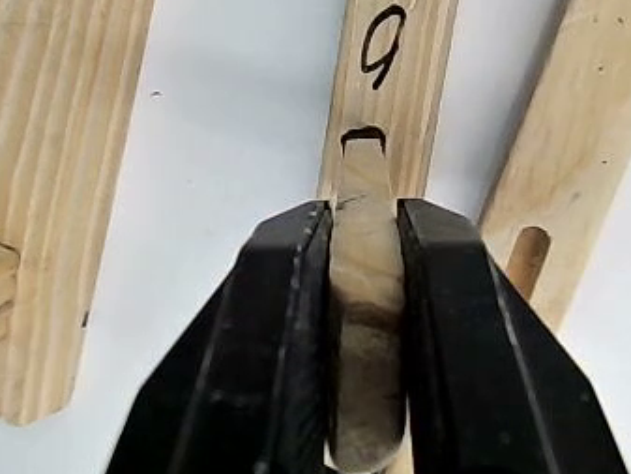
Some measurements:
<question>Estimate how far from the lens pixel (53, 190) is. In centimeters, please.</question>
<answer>20.4</answer>
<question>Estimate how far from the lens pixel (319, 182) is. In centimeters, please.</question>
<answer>18.6</answer>
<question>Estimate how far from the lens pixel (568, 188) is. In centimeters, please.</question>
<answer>15.6</answer>
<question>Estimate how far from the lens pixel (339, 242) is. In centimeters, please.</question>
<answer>8.4</answer>
